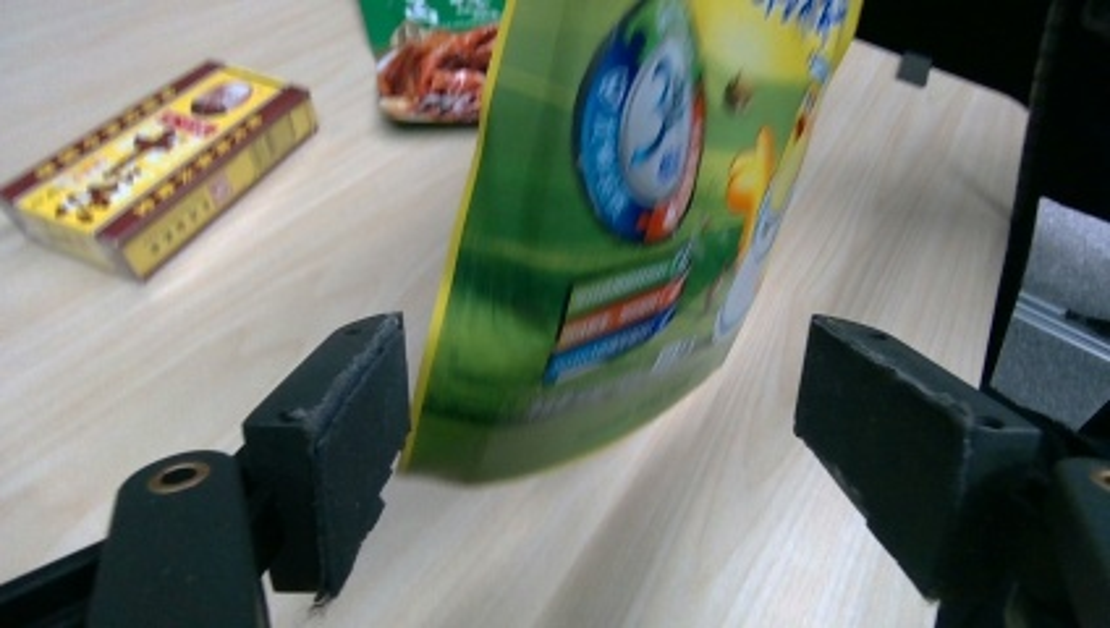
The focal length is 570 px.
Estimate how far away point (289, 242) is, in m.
0.25
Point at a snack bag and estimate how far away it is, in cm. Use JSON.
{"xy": [435, 58], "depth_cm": 33.2}
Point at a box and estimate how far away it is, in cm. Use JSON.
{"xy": [161, 163], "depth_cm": 23.8}
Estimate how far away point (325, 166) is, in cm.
28.2
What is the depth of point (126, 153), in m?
0.24
